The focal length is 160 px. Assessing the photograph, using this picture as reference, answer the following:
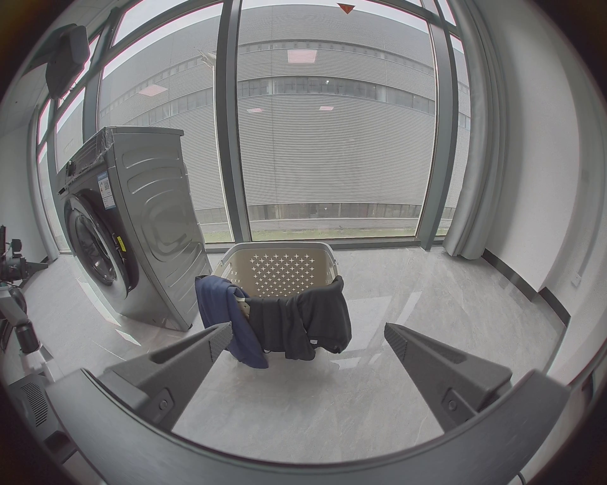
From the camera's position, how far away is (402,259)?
1102mm

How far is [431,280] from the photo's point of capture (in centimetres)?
87.8

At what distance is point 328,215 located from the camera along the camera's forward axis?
1.205 m

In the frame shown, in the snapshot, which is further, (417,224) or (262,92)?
(417,224)

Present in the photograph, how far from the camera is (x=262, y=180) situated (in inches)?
41.69

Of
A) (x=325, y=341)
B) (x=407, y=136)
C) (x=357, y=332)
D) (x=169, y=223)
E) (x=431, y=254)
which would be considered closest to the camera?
(x=325, y=341)

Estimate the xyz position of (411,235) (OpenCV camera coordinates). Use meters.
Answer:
(0.969, -0.065, 1.323)

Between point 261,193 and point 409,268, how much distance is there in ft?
3.771

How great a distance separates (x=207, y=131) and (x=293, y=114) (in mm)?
559

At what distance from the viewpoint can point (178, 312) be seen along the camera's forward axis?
1.813 feet

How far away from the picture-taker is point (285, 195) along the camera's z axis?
112.0 centimetres

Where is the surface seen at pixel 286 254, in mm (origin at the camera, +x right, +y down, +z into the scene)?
(-66, 48, 634)

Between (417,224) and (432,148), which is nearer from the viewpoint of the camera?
(432,148)

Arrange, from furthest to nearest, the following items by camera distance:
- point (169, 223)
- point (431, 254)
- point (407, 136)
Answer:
point (431, 254) → point (407, 136) → point (169, 223)

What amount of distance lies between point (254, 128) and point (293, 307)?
41.56 inches

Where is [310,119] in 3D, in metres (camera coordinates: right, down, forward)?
(0.039, -0.769, 0.884)

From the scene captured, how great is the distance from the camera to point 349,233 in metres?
1.283

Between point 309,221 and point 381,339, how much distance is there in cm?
89.0

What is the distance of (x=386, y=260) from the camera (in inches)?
43.45

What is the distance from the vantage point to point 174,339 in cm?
55.6

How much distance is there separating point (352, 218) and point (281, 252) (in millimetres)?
782

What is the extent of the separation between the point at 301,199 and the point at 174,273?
884 millimetres

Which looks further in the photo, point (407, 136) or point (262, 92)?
point (407, 136)
